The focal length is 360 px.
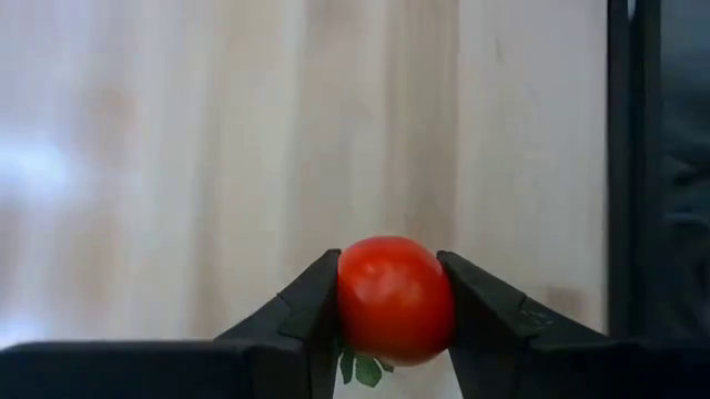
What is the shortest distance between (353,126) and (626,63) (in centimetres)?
11.8

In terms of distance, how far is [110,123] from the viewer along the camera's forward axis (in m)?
0.181

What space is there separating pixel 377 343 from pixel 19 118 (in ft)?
0.744

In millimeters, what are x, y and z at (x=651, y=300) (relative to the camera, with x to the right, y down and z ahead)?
(118, 39, 142)

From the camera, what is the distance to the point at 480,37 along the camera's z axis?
16.0 cm

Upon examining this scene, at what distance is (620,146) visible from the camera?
0.148m

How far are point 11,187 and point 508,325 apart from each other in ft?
0.798

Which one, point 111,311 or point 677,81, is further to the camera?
point 111,311

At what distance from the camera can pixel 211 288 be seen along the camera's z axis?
0.552 feet

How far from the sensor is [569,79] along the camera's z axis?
6.02 inches

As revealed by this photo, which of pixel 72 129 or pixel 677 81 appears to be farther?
pixel 72 129

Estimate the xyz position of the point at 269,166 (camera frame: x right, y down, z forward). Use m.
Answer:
(-0.042, -0.017, 0.169)

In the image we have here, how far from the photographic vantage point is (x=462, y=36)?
161 millimetres

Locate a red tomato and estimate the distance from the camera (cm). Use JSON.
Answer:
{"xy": [396, 299], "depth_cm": 7.9}

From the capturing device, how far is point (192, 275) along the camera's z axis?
0.557 ft

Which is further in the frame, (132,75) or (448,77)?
(132,75)

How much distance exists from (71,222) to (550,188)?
0.752ft

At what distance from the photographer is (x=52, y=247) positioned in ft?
0.592
